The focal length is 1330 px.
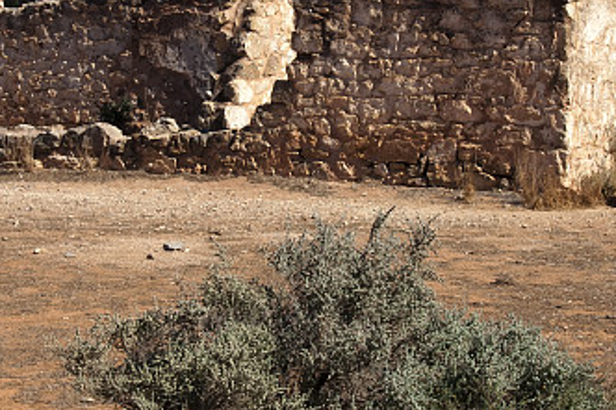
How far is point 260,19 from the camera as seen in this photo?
16.1 m

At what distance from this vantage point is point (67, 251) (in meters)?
9.21

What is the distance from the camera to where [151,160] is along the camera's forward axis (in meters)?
14.1

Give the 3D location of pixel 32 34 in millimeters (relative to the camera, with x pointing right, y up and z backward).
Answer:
(-3903, 2415, -18653)

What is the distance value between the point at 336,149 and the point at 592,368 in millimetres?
9322

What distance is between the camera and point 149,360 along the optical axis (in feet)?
14.3

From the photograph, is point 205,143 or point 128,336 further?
point 205,143

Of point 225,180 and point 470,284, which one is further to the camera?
point 225,180

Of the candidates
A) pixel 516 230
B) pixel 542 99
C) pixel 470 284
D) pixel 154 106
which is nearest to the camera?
pixel 470 284

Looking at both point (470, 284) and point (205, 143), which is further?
point (205, 143)

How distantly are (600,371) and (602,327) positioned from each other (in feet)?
3.12

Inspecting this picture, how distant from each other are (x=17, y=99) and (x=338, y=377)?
609 inches

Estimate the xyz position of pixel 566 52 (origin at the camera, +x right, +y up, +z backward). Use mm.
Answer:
(2316, 1362, -11846)

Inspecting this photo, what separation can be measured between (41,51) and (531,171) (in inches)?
352

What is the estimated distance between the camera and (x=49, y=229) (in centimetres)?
1032

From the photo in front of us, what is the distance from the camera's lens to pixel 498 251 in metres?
9.21

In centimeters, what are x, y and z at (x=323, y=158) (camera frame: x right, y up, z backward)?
(16, 47, -1350)

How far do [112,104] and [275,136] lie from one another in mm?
4825

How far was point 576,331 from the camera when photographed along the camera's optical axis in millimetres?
6624

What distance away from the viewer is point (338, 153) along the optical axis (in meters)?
13.4

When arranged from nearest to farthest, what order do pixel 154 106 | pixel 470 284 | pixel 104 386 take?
pixel 104 386, pixel 470 284, pixel 154 106

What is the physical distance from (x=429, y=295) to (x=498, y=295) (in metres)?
3.05

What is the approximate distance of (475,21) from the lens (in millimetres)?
12394
